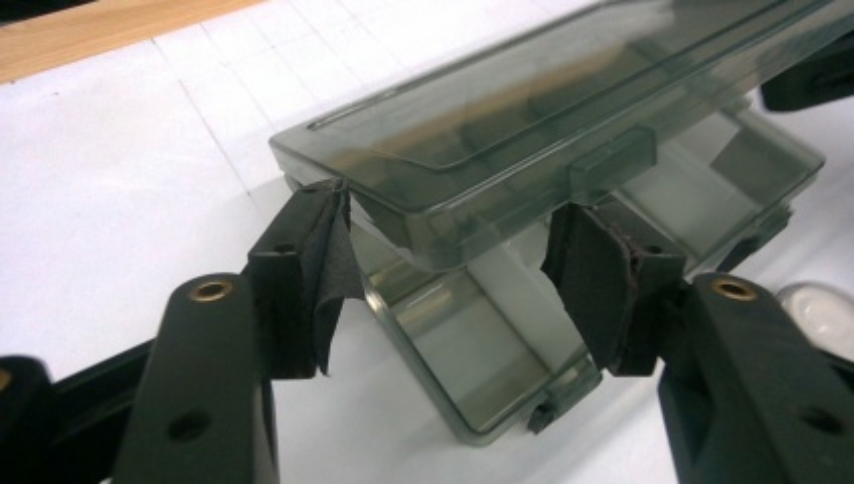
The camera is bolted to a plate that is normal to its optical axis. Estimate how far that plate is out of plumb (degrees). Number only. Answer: 59
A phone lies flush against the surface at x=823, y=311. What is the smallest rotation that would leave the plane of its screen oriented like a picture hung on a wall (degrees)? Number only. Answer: 85
